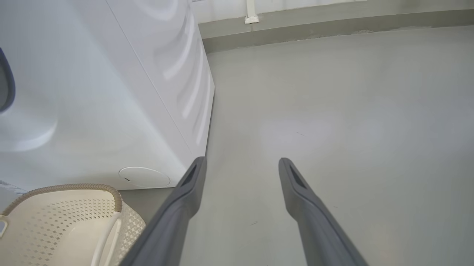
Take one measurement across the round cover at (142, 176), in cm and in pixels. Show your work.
Actual size: about 10.9 cm
Opposite edges: (119, 171), (169, 183)
Size in pixels = sqrt((169 - 119)^2 + (183 - 171)^2) = 51 px
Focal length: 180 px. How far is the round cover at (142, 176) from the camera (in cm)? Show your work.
Depth = focal length * actual size / size in pixels = 180 * 10.9 / 51 = 38.5 cm
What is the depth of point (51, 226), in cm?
39.3
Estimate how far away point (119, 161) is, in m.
0.350
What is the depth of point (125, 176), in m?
0.398
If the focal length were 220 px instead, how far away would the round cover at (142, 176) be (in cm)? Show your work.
Depth = focal length * actual size / size in pixels = 220 * 10.9 / 51 = 47.0 cm
